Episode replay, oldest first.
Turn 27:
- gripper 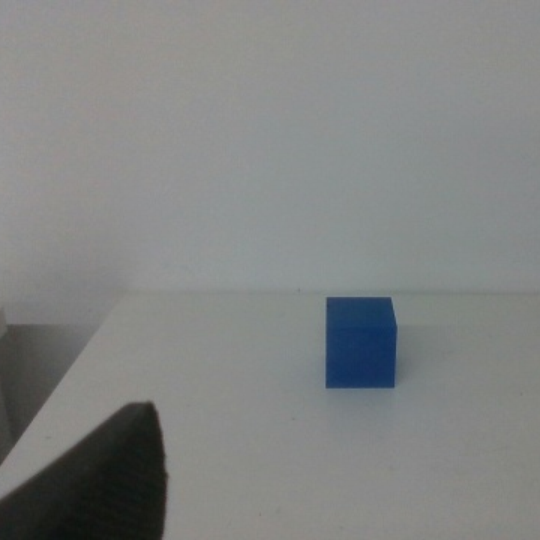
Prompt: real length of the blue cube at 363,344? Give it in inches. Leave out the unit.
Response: 2.7

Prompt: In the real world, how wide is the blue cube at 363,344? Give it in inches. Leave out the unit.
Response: 1.9

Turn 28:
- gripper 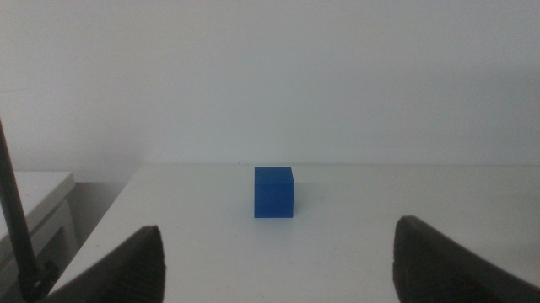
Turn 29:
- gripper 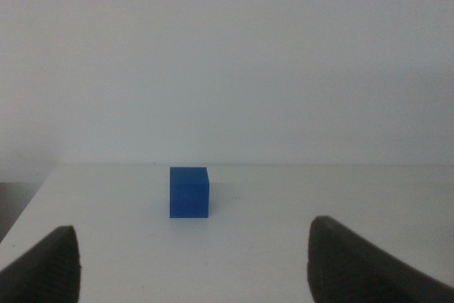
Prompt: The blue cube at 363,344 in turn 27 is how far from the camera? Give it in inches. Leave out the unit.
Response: 18.9

